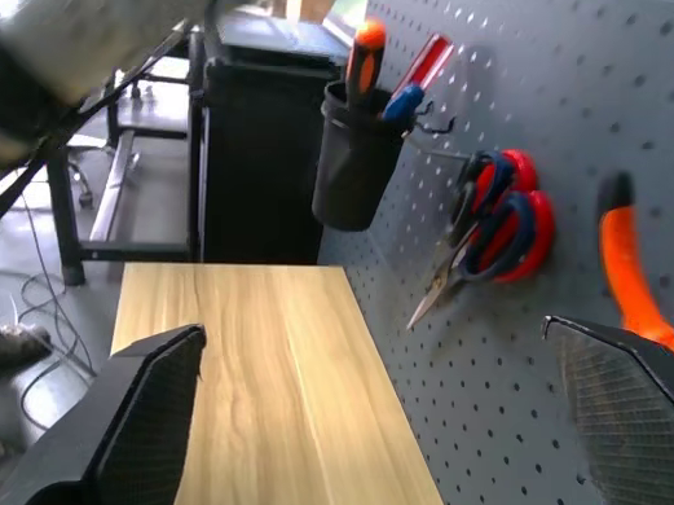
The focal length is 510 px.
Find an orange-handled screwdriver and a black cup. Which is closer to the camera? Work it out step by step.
Orange-handled screwdriver: pixel (366, 51), depth ≈ 36.0 cm
Black cup: pixel (357, 152), depth ≈ 41.9 cm
Comparison: 36.0 < 41.9
Closer to the camera: orange-handled screwdriver
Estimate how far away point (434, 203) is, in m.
0.448
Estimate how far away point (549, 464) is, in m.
0.306
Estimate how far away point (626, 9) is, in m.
0.257
